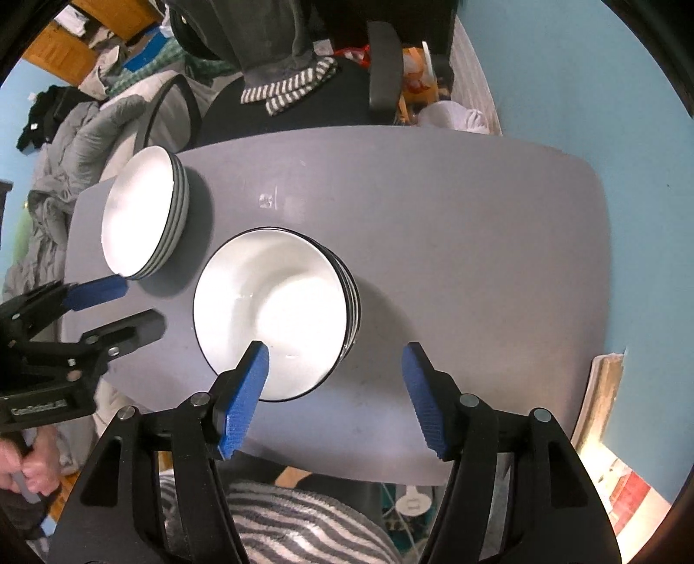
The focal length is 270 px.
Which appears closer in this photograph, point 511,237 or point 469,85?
point 511,237

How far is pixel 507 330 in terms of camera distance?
214 mm

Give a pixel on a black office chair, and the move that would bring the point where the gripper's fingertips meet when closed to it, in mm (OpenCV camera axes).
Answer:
(384, 65), offset (73, -366, 177)

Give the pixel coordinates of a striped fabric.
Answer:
[282, 521]

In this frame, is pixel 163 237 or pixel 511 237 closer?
pixel 511 237

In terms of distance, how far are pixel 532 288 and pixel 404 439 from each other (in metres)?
0.20

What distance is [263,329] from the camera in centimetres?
23.7

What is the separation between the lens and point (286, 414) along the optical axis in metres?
0.26

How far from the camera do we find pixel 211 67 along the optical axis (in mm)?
1036

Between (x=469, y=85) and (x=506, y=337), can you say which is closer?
(x=506, y=337)

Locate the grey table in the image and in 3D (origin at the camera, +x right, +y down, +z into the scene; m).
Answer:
[456, 226], at (0.112, -0.052, 0.229)

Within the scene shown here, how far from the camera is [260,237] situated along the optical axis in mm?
171

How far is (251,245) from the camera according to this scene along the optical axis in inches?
7.09

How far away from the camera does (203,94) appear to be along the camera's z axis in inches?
37.28

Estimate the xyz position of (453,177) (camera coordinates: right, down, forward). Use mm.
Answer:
(114, -102, 230)

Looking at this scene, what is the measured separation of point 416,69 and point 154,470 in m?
0.90

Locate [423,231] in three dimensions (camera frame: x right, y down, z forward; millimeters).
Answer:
(80, -46, 236)

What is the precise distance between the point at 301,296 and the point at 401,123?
0.67 m

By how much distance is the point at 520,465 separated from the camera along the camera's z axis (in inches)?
2.03

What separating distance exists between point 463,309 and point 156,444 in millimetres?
242
